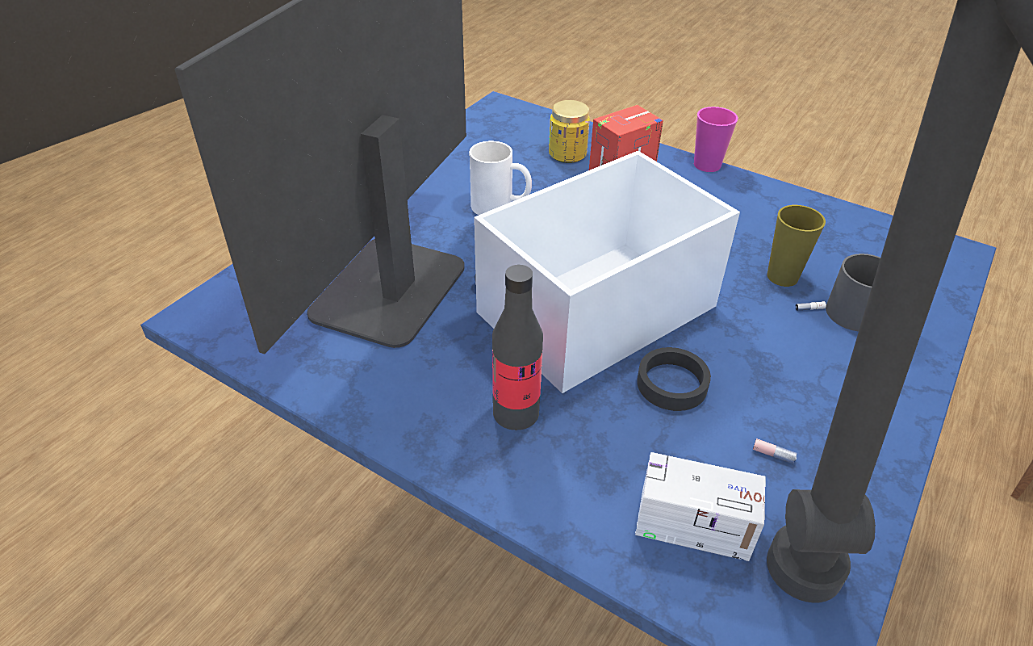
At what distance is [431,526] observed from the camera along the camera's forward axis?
157.5 centimetres

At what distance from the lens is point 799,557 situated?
2.603ft

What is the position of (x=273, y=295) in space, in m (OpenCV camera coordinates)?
(-0.279, -0.032, 0.877)

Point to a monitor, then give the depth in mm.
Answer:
(332, 159), 917 mm

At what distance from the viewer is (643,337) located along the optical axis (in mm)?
1070

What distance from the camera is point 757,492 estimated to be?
0.818m

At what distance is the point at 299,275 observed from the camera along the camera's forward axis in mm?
917

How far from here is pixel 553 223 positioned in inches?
43.94

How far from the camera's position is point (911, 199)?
22.85 inches

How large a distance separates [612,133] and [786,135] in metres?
1.846

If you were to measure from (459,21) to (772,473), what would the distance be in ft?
2.541

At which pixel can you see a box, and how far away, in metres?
(702, 506), 0.803 metres

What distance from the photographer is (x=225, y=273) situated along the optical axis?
47.02 inches

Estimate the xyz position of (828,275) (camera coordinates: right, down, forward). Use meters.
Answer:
(0.494, -0.075, 1.212)

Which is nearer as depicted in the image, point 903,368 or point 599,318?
point 903,368

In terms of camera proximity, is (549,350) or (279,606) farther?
(279,606)

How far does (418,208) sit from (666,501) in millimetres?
731

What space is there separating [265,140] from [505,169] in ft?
1.752

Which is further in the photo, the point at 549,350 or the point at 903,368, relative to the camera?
the point at 549,350
